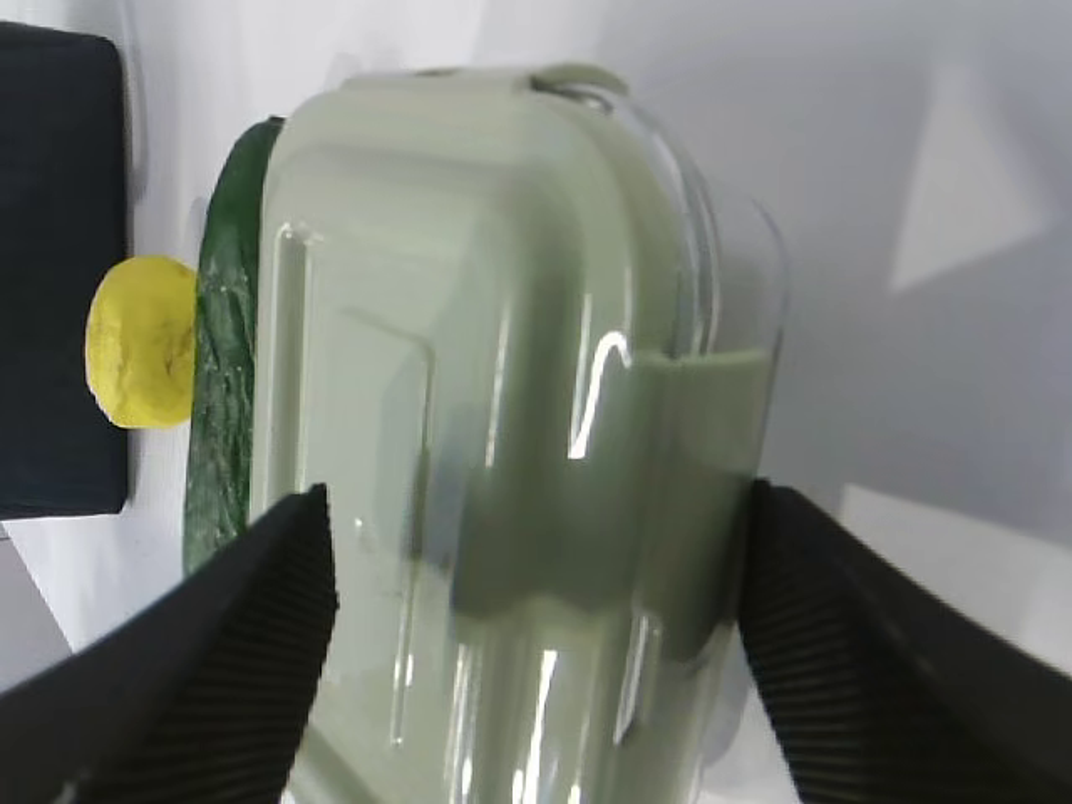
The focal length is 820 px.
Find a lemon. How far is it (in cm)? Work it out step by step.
Position in the image: (139, 330)
Edges: (138, 426), (142, 257)
Size in the image = √((142 − 138)² + (426 − 257)²) = 169 px
Real size ≈ 6.5 cm
Distance from the camera = focal length × real size / size in the image = 820 × 6.5 / 169 = 31.5 cm
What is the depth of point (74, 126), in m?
0.374
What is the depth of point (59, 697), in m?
0.070
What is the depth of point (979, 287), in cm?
12.0
